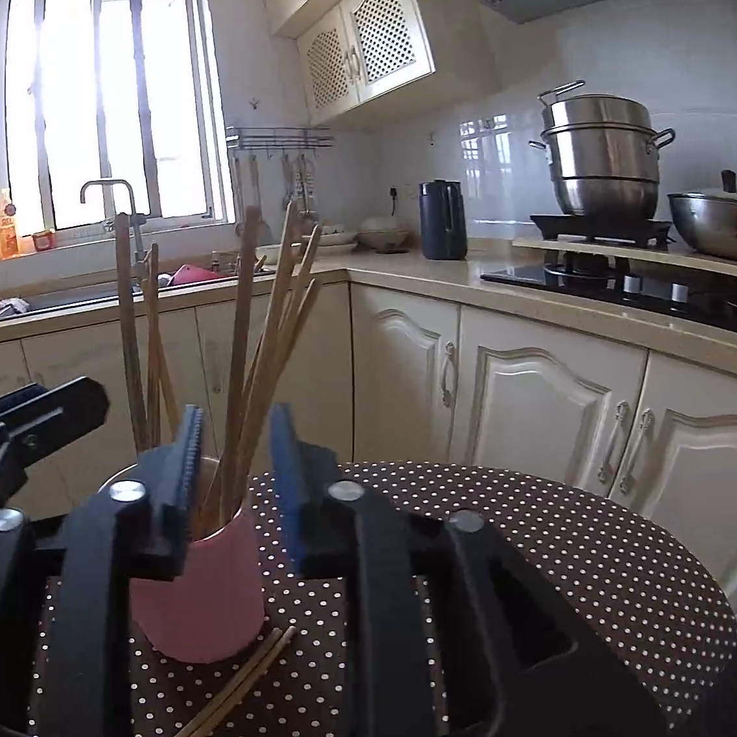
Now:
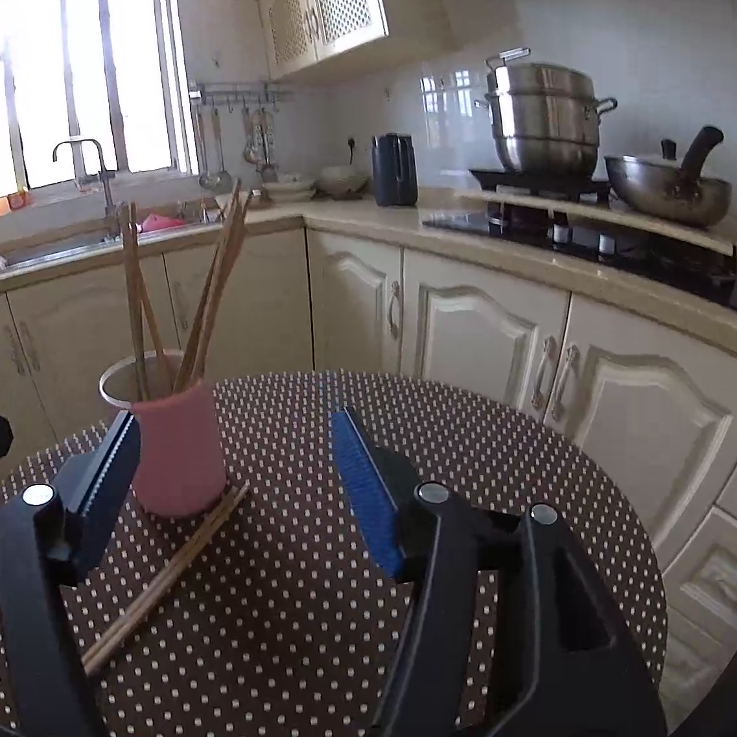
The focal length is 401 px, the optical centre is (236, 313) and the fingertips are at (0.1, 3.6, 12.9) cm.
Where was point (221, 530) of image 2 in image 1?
[255, 688]
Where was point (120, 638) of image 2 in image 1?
out of view
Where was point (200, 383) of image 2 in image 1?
[242, 509]
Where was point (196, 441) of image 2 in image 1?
[233, 576]
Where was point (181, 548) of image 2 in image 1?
[202, 709]
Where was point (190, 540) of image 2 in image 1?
[213, 700]
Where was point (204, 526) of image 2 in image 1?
[233, 684]
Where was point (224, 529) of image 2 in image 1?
[259, 686]
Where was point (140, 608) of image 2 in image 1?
out of view
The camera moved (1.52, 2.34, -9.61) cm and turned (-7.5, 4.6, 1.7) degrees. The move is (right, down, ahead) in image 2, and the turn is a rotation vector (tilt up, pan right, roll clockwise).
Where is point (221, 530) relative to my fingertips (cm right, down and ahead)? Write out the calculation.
Match in image 1: (255, 688)
Lens distortion: too large to triangulate
Depth by eye ≈ 27.4 cm
Right of the camera ≈ -1.2 cm
Down from the camera ≈ 16.6 cm
From the fingertips = (right, down, depth) − fingertips = (-1.2, 16.6, 27.4) − (0.1, 3.6, 12.9) = (-1.3, 13.0, 14.5) cm
Between the fingers? no
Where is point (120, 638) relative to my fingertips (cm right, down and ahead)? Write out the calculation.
Match in image 1: out of view, so can't triangulate
Depth by eye ≈ 17.8 cm
Right of the camera ≈ -7.2 cm
Down from the camera ≈ 20.1 cm
From the fingertips = (right, down, depth) − fingertips = (-7.2, 20.1, 17.8) − (0.1, 3.6, 12.9) = (-7.3, 16.5, 4.9) cm
Between the fingers? no
